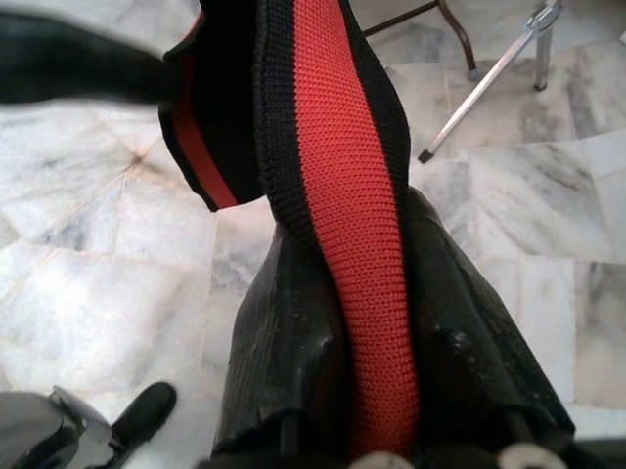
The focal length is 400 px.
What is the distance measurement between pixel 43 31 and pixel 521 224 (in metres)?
0.993

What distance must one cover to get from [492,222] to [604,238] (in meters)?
0.259

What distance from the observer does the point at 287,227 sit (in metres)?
0.064

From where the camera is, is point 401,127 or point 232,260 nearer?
point 401,127

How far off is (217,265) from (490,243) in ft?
2.030

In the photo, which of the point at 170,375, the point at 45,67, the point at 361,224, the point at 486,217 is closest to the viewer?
the point at 361,224

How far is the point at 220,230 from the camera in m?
0.910

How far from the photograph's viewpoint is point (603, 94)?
3.639ft

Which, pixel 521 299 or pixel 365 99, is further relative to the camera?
pixel 521 299

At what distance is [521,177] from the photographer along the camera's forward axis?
0.987 m

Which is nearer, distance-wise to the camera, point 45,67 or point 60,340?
point 45,67

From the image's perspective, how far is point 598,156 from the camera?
1016 millimetres

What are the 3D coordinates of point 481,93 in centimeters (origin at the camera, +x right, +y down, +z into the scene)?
(36.7, -29.6, 86.6)

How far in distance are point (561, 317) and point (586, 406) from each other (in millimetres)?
176

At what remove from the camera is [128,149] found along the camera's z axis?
0.997 m

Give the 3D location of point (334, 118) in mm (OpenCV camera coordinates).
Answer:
(3, -18, 63)

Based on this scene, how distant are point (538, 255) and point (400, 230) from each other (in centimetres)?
97.9

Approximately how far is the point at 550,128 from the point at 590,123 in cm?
11.1

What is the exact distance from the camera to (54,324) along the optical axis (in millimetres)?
812

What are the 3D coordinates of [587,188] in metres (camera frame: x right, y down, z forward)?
(0.674, -0.100, 0.976)

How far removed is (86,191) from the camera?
947 millimetres

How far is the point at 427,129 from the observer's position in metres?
1.044

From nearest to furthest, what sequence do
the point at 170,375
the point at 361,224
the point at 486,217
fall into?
the point at 361,224 → the point at 170,375 → the point at 486,217
